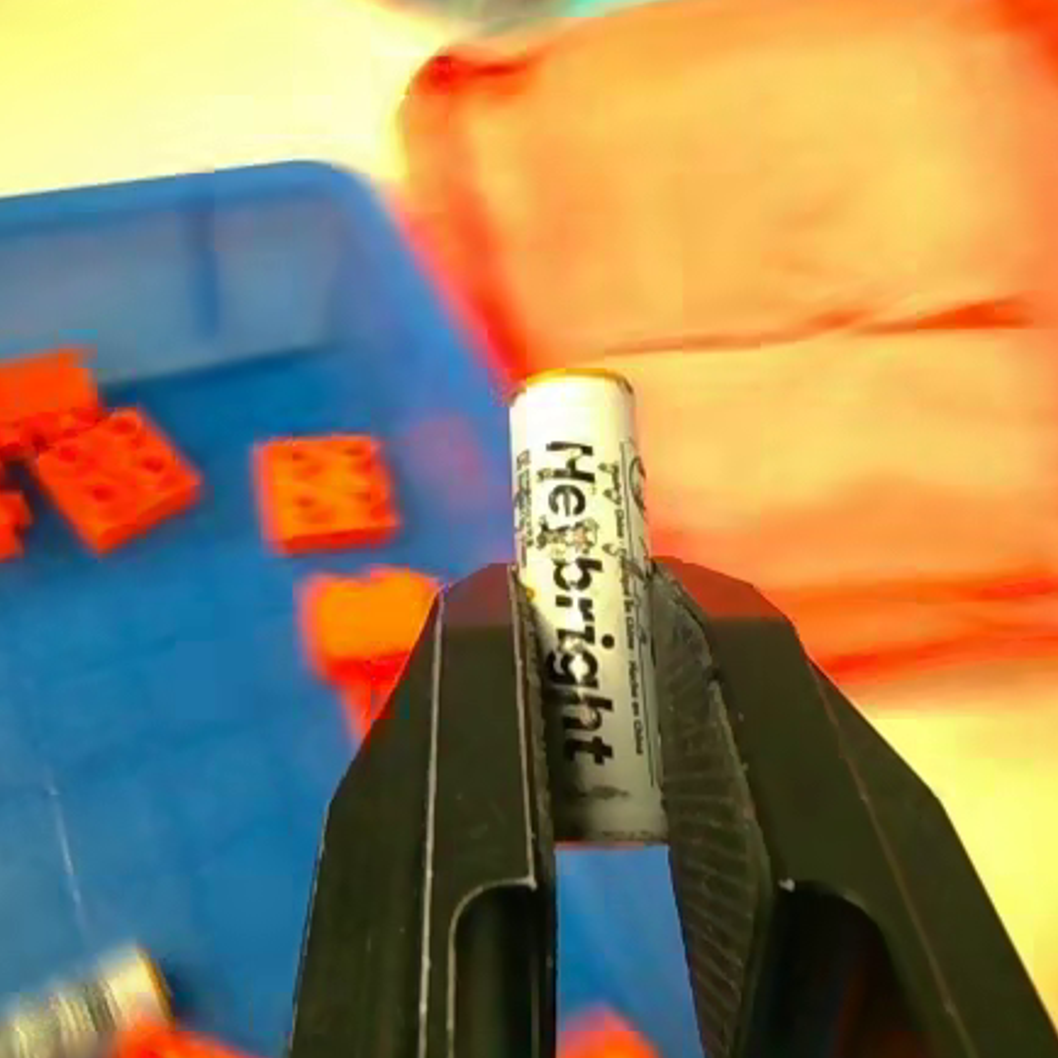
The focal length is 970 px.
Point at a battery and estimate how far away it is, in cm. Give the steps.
Pixel: (581, 525)
Edges: (574, 369), (597, 841)
Size in the image = sqrt((597 - 574)^2 + (841 - 369)^2) = 473 px
Physical size ≈ 4.8 cm
Depth = focal length * physical size / size in the image = 970 * 4.8 / 473 = 9.8 cm
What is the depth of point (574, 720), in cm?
8.8
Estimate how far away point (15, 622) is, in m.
0.230
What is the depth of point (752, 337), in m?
0.277
